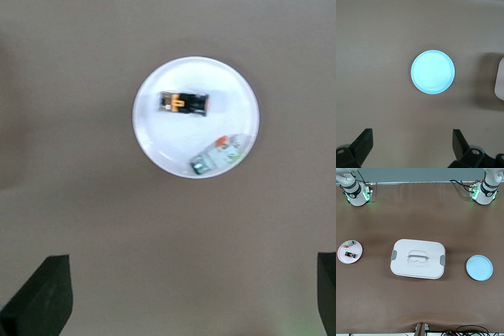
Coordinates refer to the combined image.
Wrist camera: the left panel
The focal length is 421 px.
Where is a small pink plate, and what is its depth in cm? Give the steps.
Location: (152, 140)
Edge pixels: (132, 117), (259, 117)
Size in pixels = 259 - 132 = 127 px
Actual size ~ 19.0 cm
Depth = focal length * actual size / size in pixels = 421 * 19.0 / 127 = 63.0 cm
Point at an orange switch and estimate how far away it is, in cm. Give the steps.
Location: (180, 103)
Edge pixels: (161, 101), (206, 105)
Size in pixels = sqrt((206 - 161)**2 + (105 - 101)**2) = 45 px
Actual size ~ 6.6 cm
Depth = focal length * actual size / size in pixels = 421 * 6.6 / 45 = 61.7 cm
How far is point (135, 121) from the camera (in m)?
0.628
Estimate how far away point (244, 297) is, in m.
0.700
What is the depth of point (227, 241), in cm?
68.1
